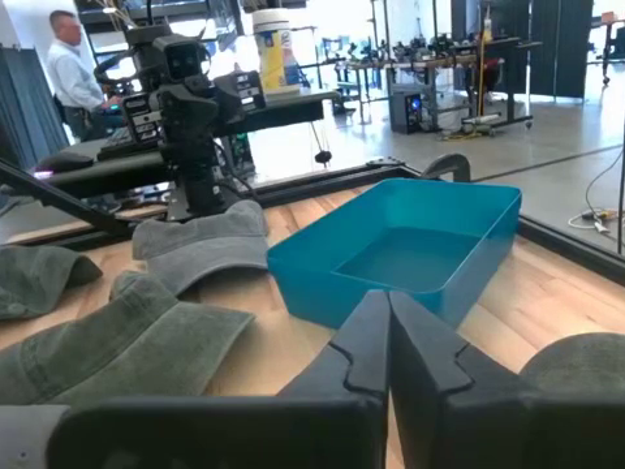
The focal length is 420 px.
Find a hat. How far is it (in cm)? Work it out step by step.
Pixel: (202, 246)
Opposite edges: (146, 261), (266, 235)
Apparent size = √((266 - 146)² + (261 - 235)²) = 123 px
True size ≈ 14.9 cm
Distance = focal length × true size / apparent size = 420 × 14.9 / 123 = 50.9 cm
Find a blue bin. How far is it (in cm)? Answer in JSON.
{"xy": [417, 240], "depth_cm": 55.1}
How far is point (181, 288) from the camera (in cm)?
45.0
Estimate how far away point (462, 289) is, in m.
0.369
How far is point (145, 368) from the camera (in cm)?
32.9
